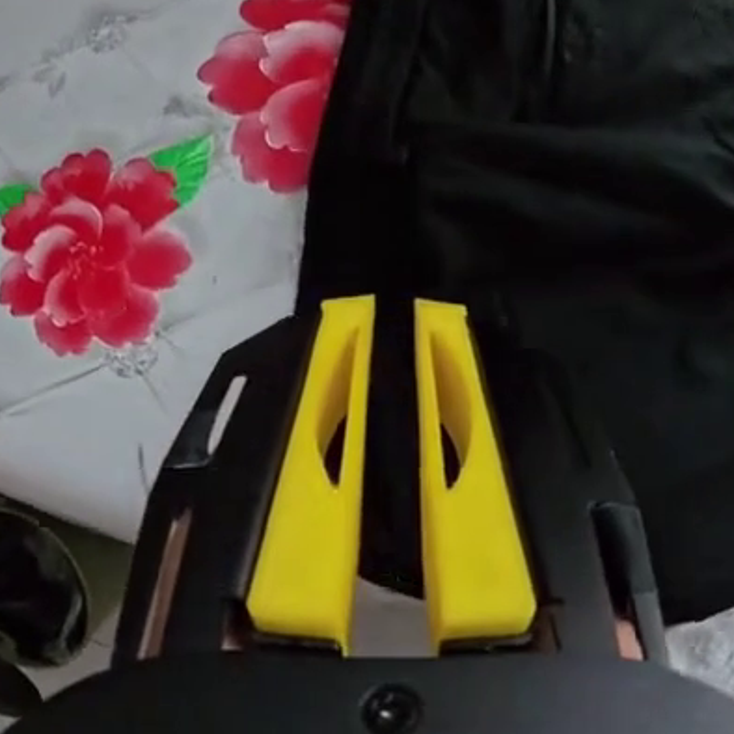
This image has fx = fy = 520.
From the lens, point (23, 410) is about 27.3 cm away.
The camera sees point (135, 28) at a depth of 28.8 cm.
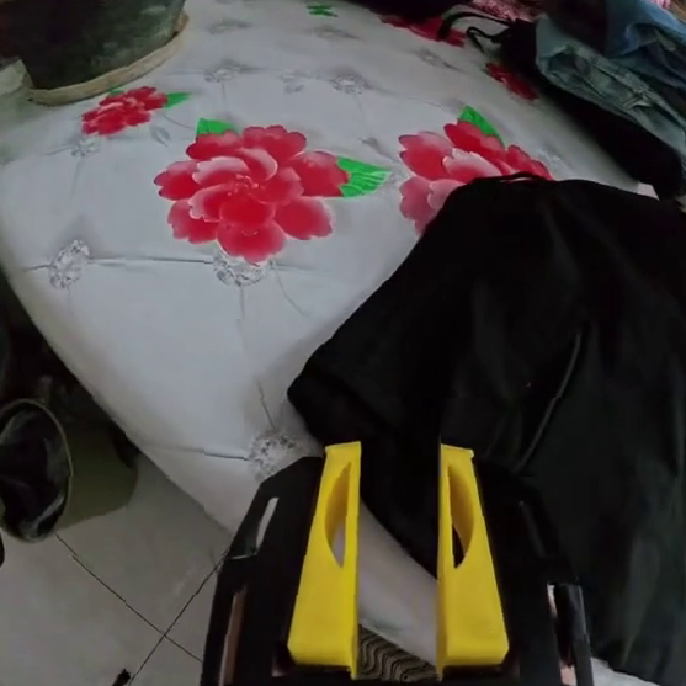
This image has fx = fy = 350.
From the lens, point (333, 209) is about 23.5 cm away.
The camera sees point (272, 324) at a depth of 19.7 cm.
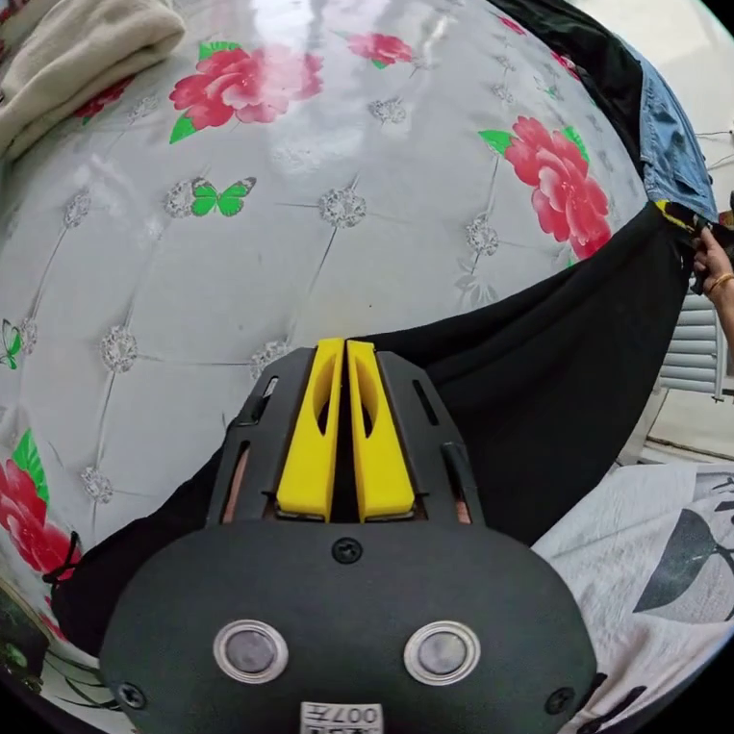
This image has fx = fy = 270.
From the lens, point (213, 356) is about 15.5 cm away.
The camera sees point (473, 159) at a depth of 18.9 cm.
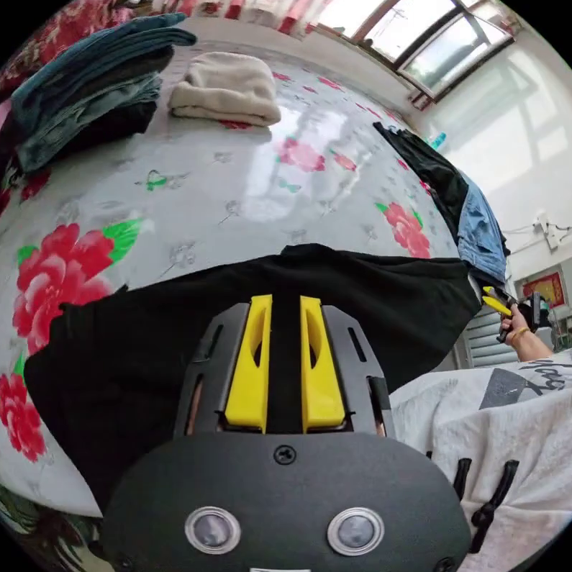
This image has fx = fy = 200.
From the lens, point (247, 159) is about 35.4 cm away.
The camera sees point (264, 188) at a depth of 34.1 cm.
